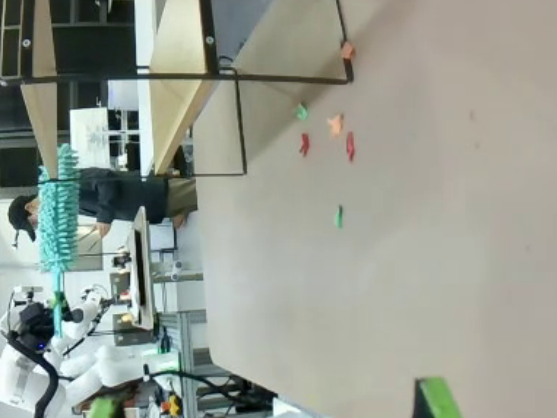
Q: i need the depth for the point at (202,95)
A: Estimated at 56.4 cm.
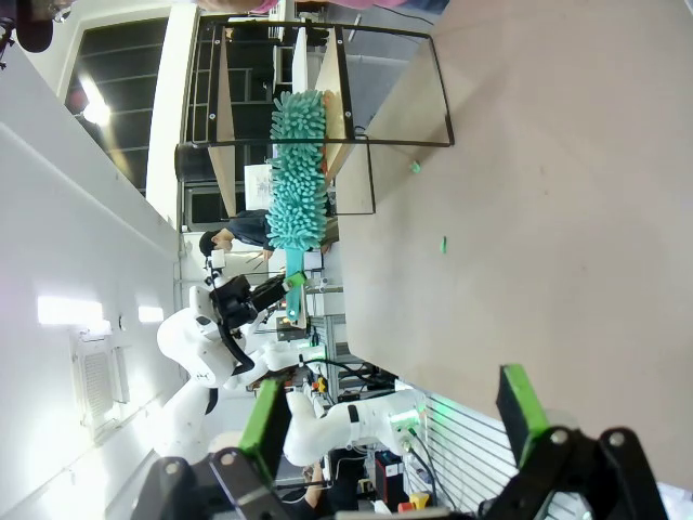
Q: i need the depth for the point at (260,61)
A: Estimated at 527.1 cm.
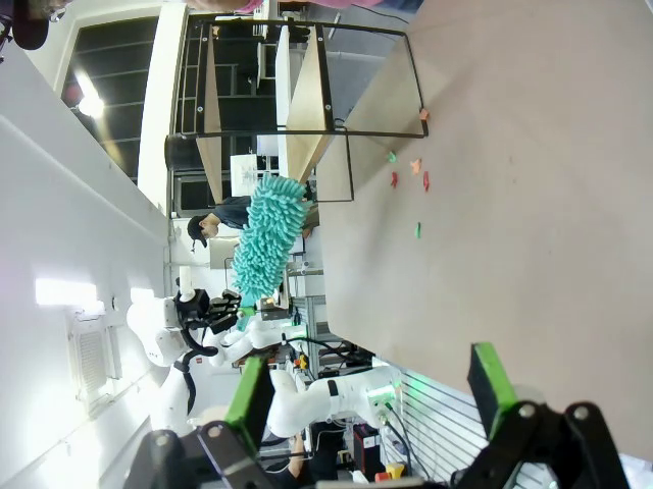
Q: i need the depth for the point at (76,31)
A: Estimated at 452.2 cm.
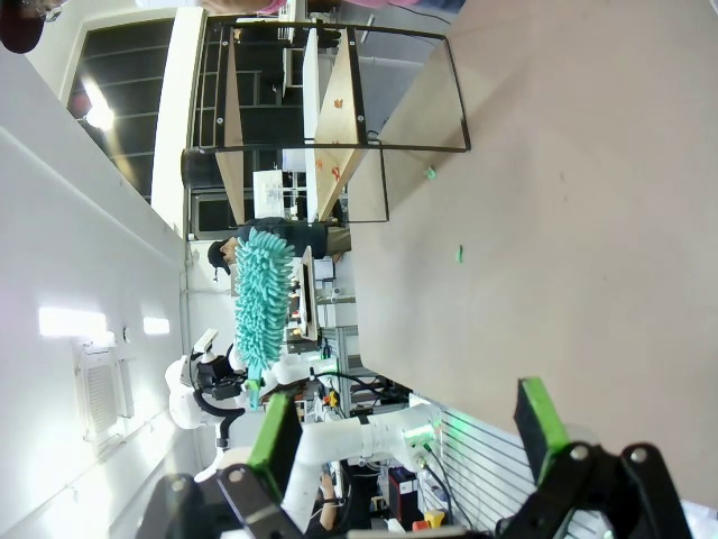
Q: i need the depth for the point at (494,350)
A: Estimated at 52.3 cm.
